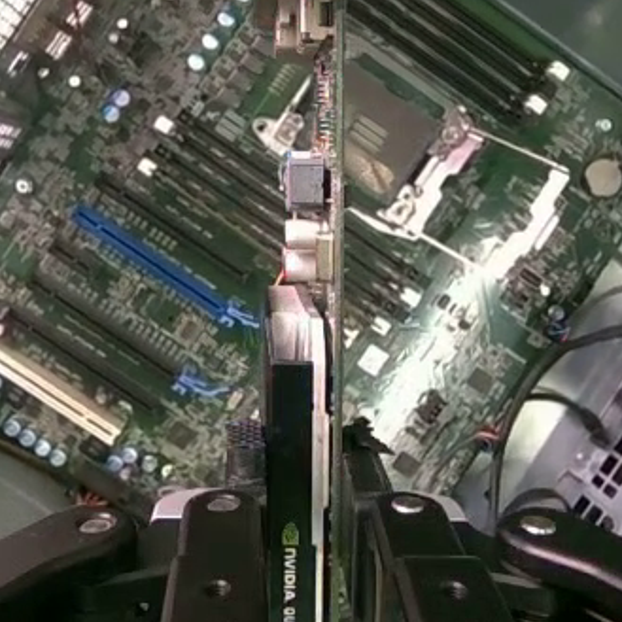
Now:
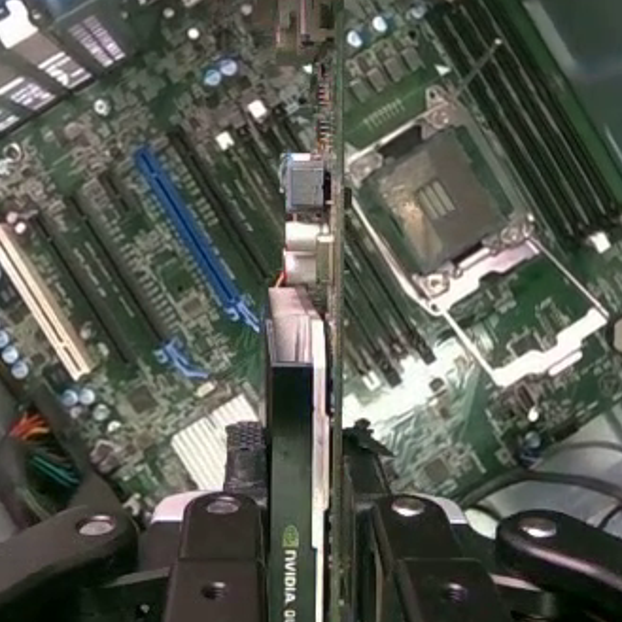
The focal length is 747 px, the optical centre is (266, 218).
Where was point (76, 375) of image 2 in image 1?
[110, 440]
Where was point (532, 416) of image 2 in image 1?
[545, 292]
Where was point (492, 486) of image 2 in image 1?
[538, 371]
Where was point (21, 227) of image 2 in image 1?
[0, 329]
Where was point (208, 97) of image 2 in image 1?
[117, 133]
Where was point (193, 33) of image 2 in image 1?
[75, 80]
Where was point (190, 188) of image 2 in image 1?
[137, 223]
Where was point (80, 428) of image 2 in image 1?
[137, 486]
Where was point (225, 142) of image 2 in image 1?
[148, 168]
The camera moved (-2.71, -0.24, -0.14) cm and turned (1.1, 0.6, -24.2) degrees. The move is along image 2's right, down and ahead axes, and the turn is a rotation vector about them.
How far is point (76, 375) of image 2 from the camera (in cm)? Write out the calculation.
Match in image 1: (110, 440)
Lens distortion: small
With the camera's turn undone = (110, 440) rotated by (-1.1, -0.6, 24.2) degrees = (20, 370)
Parallax in x = 20 - 76 = -56 px
Pixels from centre = 20 - 266 = -246 px
Depth = (focal length * move right - pixels from centre * move ahead) / parallax = (747 * (-2.71) - (-246) * (-0.14)) / (-56) = (-2024.37 - 34.44) / (-56) = -2058.81 / (-56) = 36.8 cm
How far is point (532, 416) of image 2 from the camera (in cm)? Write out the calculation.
Match in image 1: (545, 292)
Lens distortion: small
With the camera's turn undone = (545, 292) rotated by (-1.1, -0.6, 24.2) degrees = (480, 412)
Parallax in x = 480 - 532 = -52 px
Pixels from centre = 480 - 266 = 214 px
Depth = (focal length * move right - pixels from centre * move ahead) / parallax = (747 * (-2.71) - 214 * (-0.14)) / (-52) = (-2024.37 - (-29.96)) / (-52) = -1994.41 / (-52) = 38.4 cm
